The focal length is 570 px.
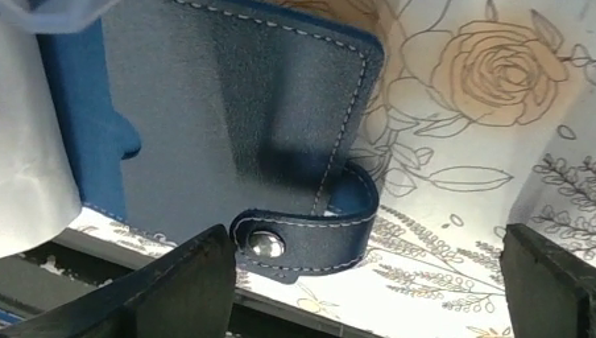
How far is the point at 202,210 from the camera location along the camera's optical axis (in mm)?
172

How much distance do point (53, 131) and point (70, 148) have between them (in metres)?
0.011

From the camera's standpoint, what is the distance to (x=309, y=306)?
8.05 inches

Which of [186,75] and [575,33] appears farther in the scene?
[186,75]

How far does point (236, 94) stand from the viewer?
0.138m

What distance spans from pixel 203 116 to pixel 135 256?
0.322ft

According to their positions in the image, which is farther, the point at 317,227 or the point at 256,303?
the point at 256,303

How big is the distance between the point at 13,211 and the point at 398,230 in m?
0.105

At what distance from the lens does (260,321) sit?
22.8 centimetres

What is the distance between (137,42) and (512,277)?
4.21 inches

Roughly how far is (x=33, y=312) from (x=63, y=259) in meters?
0.060

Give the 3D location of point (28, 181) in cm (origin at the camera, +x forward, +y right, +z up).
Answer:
(16.1, -7.1, -0.3)

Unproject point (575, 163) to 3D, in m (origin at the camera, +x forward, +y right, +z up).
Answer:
(0.124, 0.064, 0.001)

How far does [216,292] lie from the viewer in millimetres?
137

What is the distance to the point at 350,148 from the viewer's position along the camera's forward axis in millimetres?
138

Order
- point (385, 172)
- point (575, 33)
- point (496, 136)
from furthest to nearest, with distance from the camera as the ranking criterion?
1. point (385, 172)
2. point (496, 136)
3. point (575, 33)

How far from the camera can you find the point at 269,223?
15.0 cm

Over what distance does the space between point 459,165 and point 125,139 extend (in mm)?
90

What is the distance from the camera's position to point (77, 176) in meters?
0.183

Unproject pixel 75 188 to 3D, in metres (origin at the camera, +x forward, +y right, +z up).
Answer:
(0.186, -0.068, -0.006)

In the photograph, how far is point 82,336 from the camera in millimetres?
83

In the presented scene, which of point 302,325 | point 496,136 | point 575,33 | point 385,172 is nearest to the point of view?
point 575,33

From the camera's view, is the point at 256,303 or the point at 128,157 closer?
the point at 128,157
